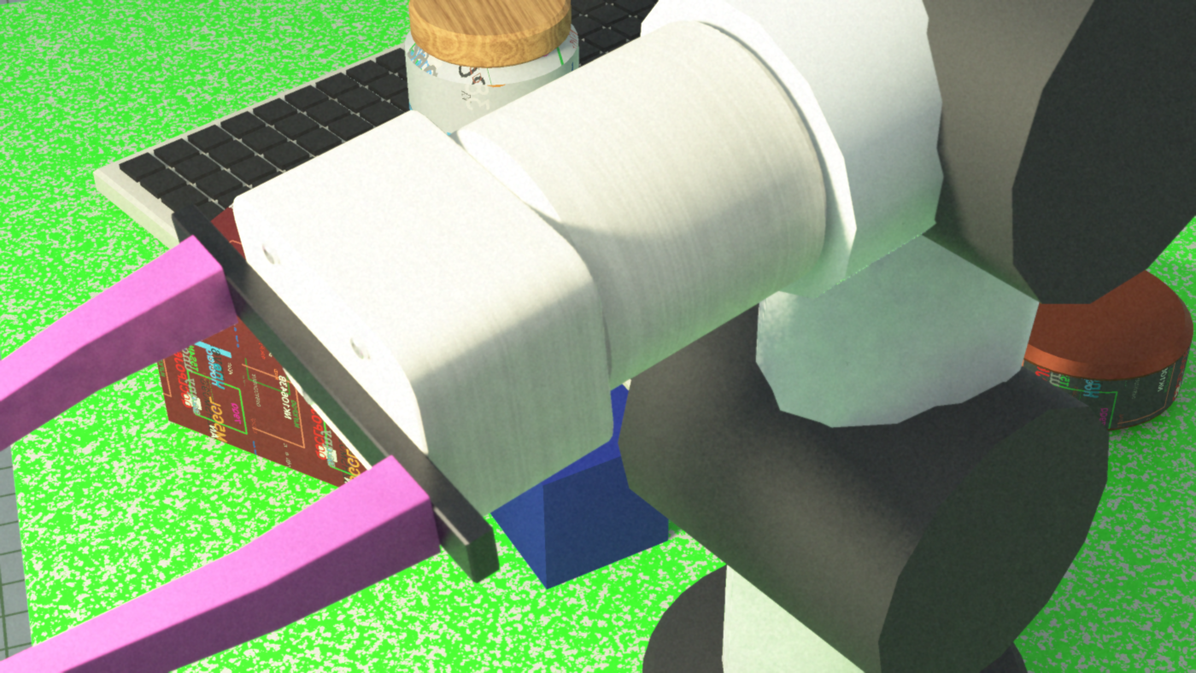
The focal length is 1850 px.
shallower of the spot at pixel (1029, 568) and the spot at pixel (316, 1): the spot at pixel (1029, 568)
nearer to lens (the spot at pixel (702, 496) / the spot at pixel (1095, 378)): the spot at pixel (702, 496)
the spot at pixel (461, 101) depth: 760mm
viewer distance to the spot at pixel (196, 419): 750mm
the spot at pixel (620, 494) depth from viewpoint: 675mm
Euclidean distance the spot at pixel (461, 101) to the spot at pixel (1095, 378): 279mm
point-to-point distance the spot at pixel (702, 496)–the spot at pixel (196, 419): 293mm
the spot at pixel (620, 494) / the spot at pixel (316, 1) distance: 480mm
